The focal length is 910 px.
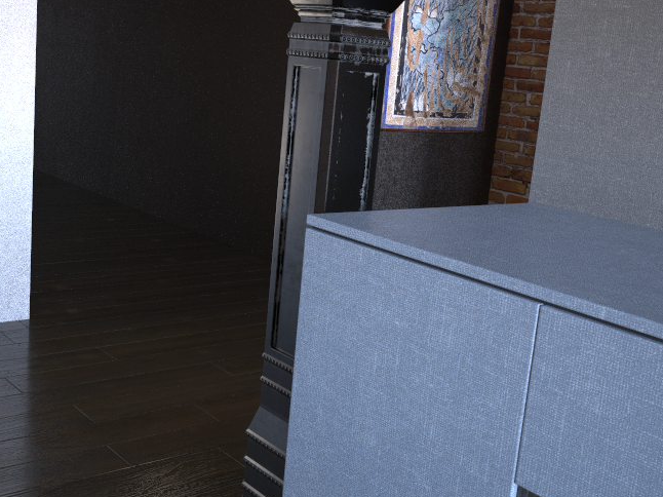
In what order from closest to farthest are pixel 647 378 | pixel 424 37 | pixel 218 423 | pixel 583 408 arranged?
pixel 647 378 < pixel 583 408 < pixel 218 423 < pixel 424 37

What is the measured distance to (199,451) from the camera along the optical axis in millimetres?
2520

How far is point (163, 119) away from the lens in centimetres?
560

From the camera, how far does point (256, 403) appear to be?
2896mm

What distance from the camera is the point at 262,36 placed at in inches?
188

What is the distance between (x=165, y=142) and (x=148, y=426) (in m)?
3.22

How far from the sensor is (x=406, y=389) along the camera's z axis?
1.35 m

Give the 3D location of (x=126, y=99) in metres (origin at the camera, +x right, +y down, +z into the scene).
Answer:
(-1.34, -0.98, 5.96)

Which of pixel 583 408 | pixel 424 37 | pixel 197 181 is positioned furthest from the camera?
pixel 197 181

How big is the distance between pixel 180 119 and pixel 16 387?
289 centimetres

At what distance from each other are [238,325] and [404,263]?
2411 millimetres

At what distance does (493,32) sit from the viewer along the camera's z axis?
475 cm

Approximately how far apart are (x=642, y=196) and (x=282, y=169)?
7.18 feet

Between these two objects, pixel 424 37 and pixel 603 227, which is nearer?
pixel 603 227

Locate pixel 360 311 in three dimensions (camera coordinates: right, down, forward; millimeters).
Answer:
(46, 99, 1423)

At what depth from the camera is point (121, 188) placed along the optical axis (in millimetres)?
6093

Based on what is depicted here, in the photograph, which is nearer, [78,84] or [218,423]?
[218,423]

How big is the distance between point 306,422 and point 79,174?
540cm

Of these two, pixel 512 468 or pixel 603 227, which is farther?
pixel 603 227

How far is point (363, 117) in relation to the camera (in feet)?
5.88

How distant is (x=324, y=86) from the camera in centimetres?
172

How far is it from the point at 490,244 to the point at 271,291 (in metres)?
0.63

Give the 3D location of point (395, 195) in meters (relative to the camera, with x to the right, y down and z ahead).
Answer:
(0.33, -0.27, 4.63)
